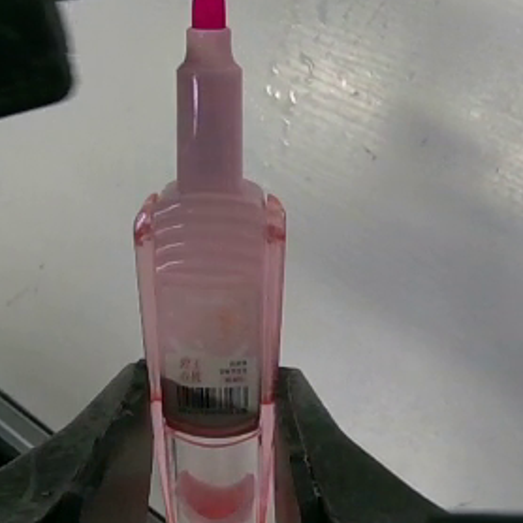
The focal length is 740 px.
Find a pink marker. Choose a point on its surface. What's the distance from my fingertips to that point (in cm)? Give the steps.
Where the fingertips would meet: pixel (213, 385), depth ≈ 14.9 cm
Pink marker: pixel (207, 354), depth ≈ 13.4 cm
Forward = object depth − fingertip depth = 13.4 − 14.9 = -1.5 cm
Right of the fingertips ≈ 0.0 cm
Down from the fingertips ≈ -0.7 cm
Straight-line distance = √(forward² + right² + down²) = √((-1.5)² + 0.0² + (-0.7)²) = 1.7 cm
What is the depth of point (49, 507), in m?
0.078
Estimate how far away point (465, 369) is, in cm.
35.4
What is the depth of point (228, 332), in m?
0.132
